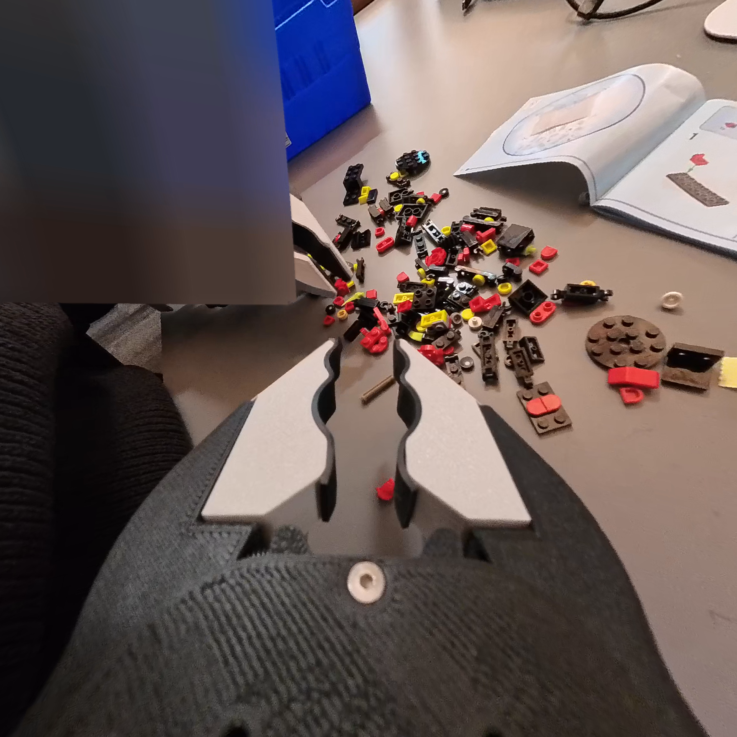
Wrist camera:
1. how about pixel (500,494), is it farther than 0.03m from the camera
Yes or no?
Yes.
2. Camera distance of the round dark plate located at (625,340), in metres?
Approximately 0.157m.
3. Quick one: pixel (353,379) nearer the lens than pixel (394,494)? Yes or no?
No.
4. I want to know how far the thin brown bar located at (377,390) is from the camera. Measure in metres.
Approximately 0.195m.
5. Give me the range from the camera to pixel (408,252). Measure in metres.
Approximately 0.245m.
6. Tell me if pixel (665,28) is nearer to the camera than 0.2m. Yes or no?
No.
